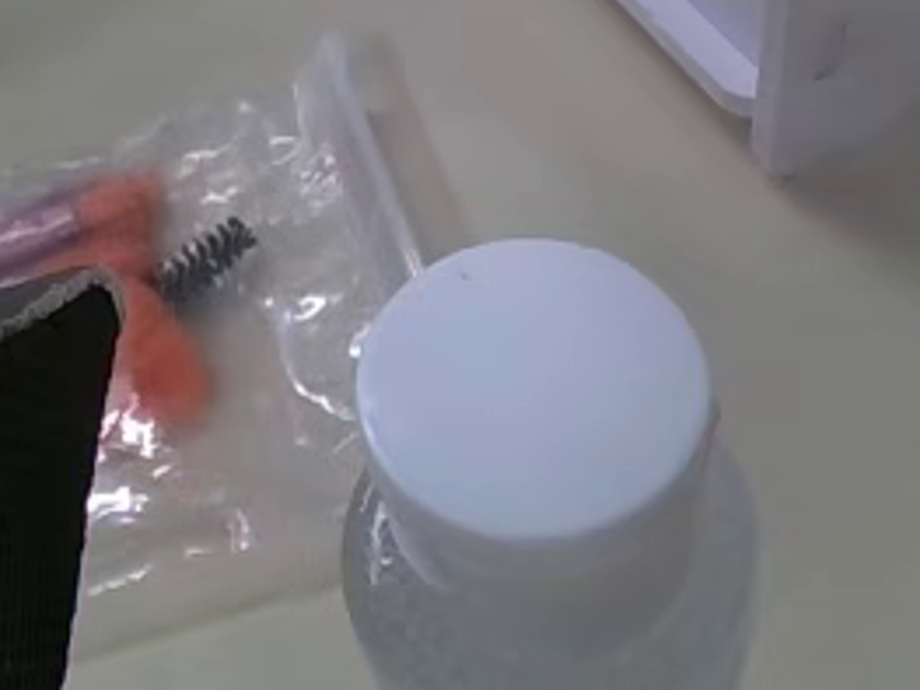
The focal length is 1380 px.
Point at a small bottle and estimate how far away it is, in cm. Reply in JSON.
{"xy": [550, 527], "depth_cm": 8.2}
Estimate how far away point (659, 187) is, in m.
0.220
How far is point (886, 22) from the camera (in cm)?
20.6
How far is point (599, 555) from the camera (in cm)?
8.5
